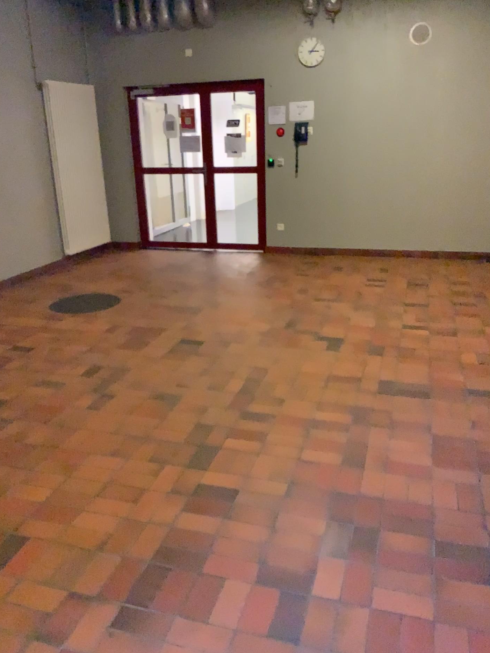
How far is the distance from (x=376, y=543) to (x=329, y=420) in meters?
1.00

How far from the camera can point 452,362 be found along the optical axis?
3.81 meters

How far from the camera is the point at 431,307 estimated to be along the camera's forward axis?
4.91 meters

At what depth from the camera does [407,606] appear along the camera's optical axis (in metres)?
1.89

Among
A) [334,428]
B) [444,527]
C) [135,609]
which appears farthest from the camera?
[334,428]

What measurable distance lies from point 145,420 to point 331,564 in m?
1.42

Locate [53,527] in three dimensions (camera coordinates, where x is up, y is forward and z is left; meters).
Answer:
(-0.82, 2.29, 0.78)

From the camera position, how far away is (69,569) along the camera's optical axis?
2.07m

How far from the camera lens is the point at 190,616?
187 cm

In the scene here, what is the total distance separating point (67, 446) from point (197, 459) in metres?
0.70

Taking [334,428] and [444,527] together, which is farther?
[334,428]

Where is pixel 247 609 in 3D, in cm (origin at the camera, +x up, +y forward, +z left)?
(-94, 190, -1)

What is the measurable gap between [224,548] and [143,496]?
0.50 meters

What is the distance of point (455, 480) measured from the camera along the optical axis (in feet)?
8.33

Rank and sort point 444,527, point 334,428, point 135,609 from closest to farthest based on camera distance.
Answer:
point 135,609, point 444,527, point 334,428

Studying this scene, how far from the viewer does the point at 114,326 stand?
15.3ft

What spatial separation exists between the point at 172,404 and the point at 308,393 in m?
0.83

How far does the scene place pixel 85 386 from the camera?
359 cm

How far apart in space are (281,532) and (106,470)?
3.05 ft

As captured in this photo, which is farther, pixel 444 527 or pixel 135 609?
pixel 444 527

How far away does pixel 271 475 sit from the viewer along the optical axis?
2627 millimetres

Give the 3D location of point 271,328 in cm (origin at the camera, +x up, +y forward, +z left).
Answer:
(-2, 455, -21)
